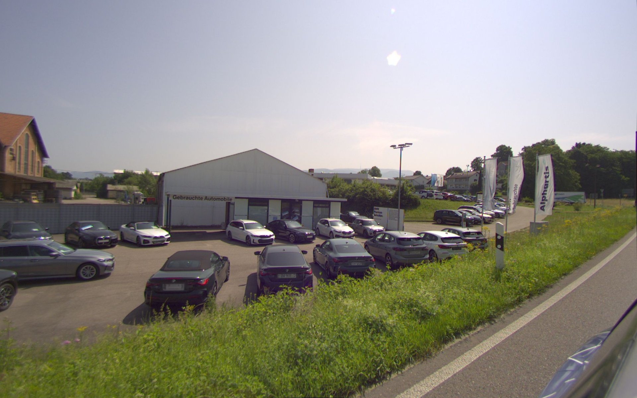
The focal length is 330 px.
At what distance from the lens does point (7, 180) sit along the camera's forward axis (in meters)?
49.2

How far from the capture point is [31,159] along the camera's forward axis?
194ft

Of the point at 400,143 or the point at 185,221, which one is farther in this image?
the point at 185,221

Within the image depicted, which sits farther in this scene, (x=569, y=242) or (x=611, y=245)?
(x=611, y=245)

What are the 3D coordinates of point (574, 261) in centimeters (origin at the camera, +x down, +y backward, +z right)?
(139, -714, 564)

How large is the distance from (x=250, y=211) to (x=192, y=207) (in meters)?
7.56

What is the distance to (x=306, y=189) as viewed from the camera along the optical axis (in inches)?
1444

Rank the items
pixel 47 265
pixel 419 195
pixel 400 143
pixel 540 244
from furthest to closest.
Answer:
pixel 419 195 > pixel 400 143 > pixel 47 265 > pixel 540 244

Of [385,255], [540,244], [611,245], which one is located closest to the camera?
[540,244]

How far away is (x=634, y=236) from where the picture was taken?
1264cm

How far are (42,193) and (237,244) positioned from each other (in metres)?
52.7

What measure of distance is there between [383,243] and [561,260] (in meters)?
9.01

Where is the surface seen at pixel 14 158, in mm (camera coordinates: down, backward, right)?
(-5506, -50853, -46231)

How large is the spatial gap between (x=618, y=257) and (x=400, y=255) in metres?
7.37

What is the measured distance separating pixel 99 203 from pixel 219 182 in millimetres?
10050

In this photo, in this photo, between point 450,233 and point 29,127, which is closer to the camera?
point 450,233

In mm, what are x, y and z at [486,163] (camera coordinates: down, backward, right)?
(-2153, -23317, 12217)

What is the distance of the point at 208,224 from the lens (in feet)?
105

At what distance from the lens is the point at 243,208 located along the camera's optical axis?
26.7 m

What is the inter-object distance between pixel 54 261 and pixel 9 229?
10412mm

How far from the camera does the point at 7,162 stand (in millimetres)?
49053

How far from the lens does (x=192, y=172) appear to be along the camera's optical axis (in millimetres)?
31281

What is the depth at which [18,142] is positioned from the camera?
52.8m
